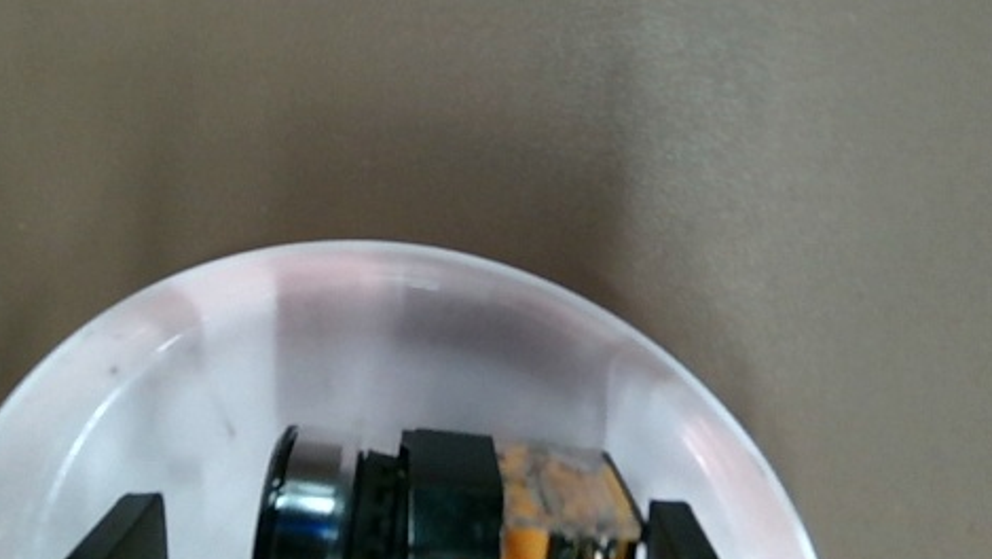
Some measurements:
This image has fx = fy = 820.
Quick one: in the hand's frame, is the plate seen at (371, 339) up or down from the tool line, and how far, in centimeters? up 3.4
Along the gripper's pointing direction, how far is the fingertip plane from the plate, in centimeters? 1.3
